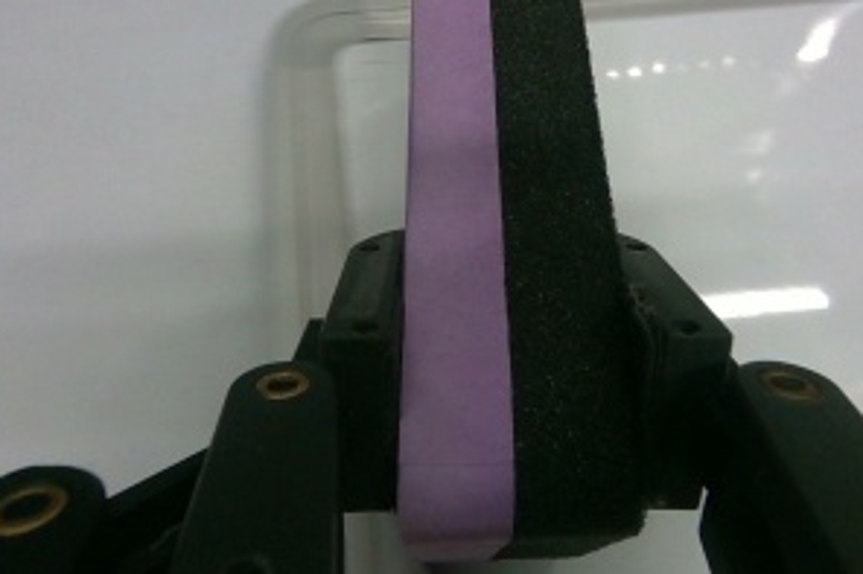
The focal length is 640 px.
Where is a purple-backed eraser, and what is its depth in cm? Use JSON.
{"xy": [456, 421], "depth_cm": 6.8}
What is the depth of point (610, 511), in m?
0.067
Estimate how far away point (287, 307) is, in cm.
14.4
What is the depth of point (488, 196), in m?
0.077
